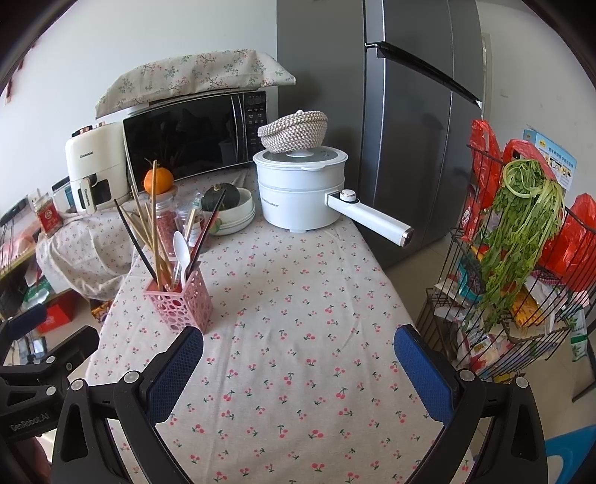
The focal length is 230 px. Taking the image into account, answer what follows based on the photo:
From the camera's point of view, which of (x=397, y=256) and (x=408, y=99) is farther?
(x=397, y=256)

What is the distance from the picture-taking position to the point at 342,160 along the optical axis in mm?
481

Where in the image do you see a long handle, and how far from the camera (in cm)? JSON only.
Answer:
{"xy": [368, 217], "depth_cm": 43.4}

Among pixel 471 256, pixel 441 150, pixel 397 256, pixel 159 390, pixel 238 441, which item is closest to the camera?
pixel 159 390

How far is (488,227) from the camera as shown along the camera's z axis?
28.8cm

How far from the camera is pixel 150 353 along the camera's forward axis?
11.80 inches

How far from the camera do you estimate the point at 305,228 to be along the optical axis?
556 mm

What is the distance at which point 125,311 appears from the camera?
1.190 feet

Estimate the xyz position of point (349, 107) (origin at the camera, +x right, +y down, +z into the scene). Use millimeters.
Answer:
(144, -448, 544)

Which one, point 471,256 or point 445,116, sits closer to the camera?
point 471,256

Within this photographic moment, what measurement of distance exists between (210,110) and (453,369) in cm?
73.6

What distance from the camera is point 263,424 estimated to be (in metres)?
0.230

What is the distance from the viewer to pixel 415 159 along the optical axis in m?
0.621

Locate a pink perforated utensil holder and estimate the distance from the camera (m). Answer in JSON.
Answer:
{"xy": [180, 303], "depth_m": 0.290}

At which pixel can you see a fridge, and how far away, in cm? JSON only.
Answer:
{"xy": [409, 111], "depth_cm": 50.0}

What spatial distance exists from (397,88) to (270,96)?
623mm

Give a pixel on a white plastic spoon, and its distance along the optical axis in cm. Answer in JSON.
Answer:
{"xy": [181, 250], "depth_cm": 30.2}

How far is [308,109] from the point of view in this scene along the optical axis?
0.703m

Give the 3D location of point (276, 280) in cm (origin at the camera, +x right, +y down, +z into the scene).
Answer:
(-4.4, 3.6, 44.2)

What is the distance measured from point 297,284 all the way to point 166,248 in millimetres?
330

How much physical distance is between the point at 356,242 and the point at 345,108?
1.334 ft
